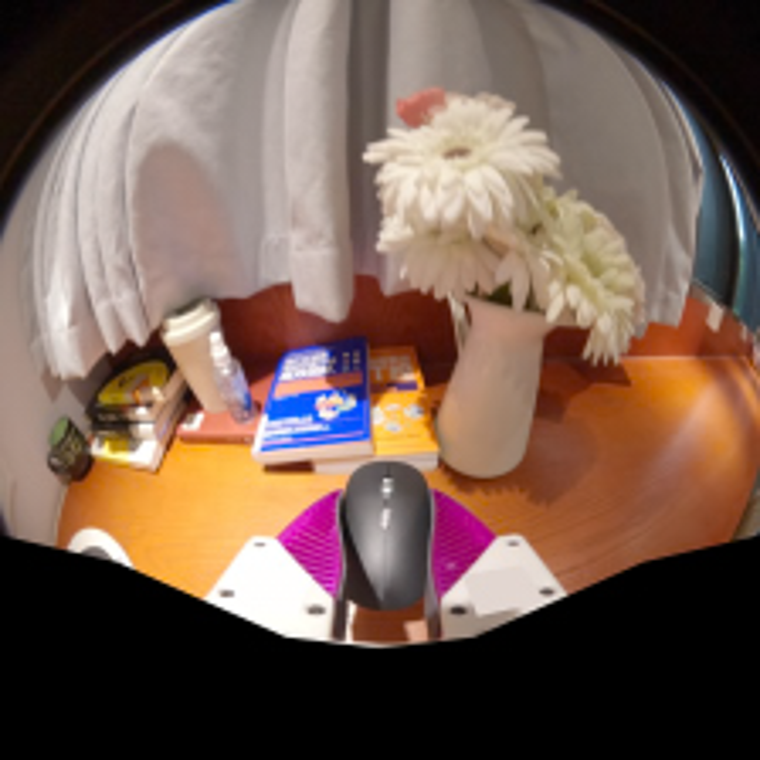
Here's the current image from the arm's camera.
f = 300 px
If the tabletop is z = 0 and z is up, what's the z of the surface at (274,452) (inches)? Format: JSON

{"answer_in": 1.9}

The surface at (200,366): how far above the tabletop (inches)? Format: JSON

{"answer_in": 4.4}

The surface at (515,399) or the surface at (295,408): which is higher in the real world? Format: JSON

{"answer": "surface at (515,399)"}

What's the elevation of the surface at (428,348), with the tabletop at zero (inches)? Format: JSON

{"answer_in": 1.3}

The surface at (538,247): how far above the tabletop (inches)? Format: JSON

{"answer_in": 10.9}

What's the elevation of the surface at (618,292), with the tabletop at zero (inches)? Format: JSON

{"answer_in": 10.3}

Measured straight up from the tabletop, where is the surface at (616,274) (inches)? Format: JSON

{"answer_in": 10.7}

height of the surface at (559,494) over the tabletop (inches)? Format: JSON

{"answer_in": 0.0}

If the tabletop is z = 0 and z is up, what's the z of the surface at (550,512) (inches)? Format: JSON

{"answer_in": 0.0}

